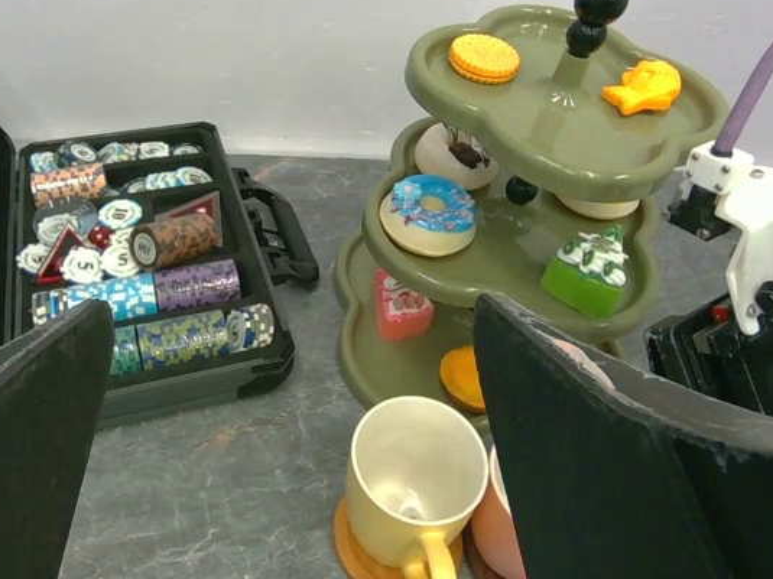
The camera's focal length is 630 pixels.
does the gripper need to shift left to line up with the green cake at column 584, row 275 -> nope
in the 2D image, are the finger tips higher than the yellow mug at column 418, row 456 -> yep
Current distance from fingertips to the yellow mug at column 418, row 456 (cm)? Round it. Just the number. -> 30
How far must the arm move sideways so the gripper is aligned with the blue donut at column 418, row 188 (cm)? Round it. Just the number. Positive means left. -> -9
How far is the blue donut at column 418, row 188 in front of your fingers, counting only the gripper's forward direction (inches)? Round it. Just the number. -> 9
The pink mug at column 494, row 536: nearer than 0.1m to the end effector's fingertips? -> nope
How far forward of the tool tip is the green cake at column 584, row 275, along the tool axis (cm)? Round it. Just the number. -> 16
